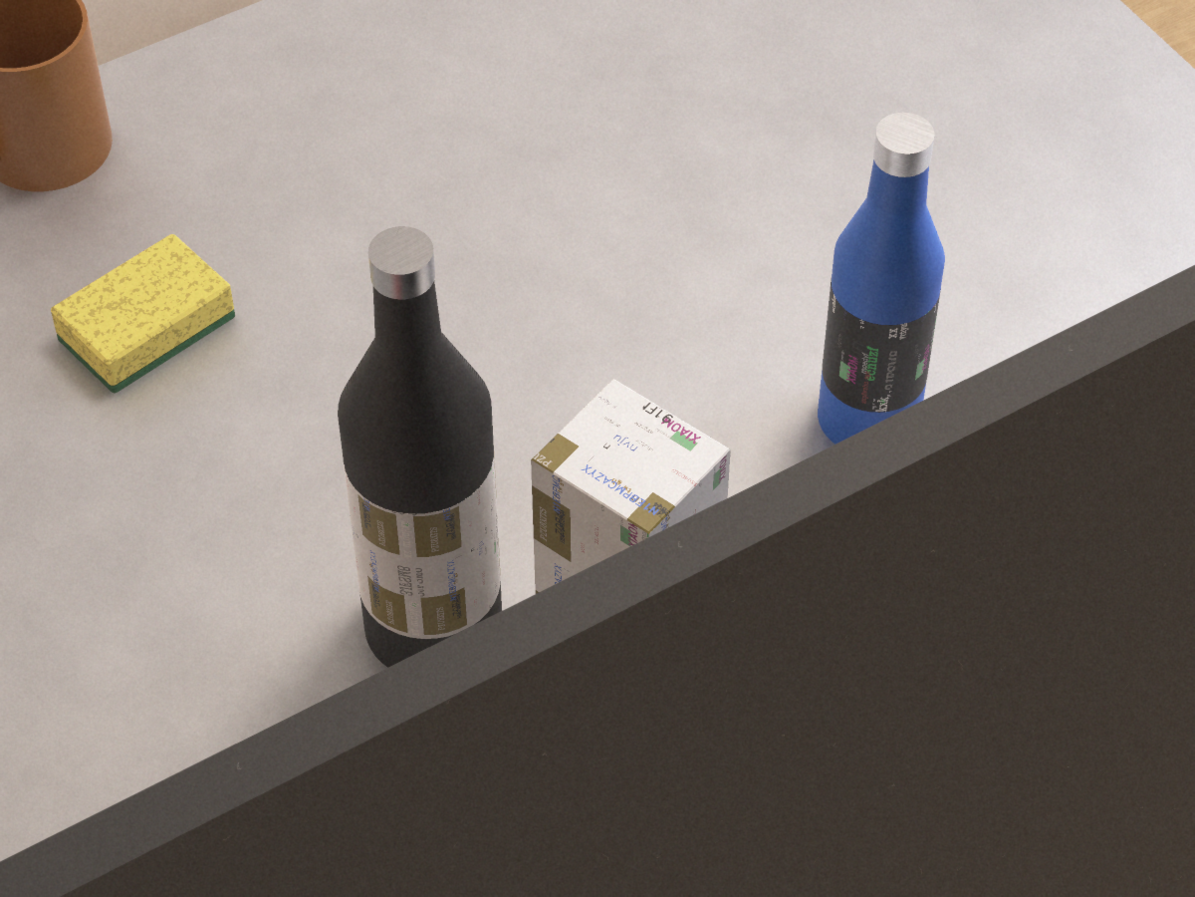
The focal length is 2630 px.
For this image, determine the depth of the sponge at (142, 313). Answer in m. 1.54
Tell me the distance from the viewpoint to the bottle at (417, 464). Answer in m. 1.27
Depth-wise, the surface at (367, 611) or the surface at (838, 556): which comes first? surface at (838, 556)
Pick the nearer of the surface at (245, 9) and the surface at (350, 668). surface at (350, 668)
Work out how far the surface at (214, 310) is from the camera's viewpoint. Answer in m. 1.56
